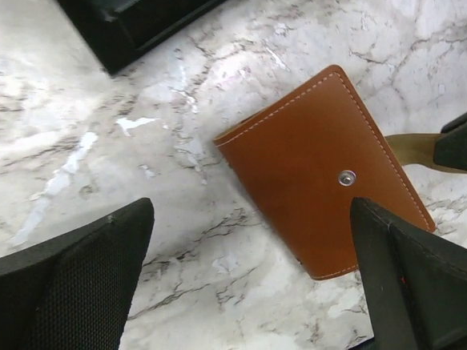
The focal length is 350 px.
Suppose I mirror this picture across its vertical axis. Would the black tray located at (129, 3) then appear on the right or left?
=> right
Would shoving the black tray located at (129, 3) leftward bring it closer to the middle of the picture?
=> no
